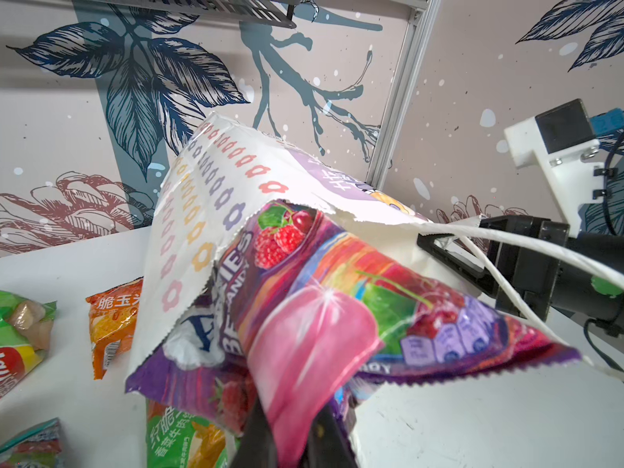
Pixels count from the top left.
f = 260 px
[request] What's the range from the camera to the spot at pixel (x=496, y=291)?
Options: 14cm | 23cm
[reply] 23cm
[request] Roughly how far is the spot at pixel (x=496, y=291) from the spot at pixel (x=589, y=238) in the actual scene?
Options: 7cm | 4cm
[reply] 7cm
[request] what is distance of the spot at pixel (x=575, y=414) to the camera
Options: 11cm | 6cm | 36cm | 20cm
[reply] 36cm
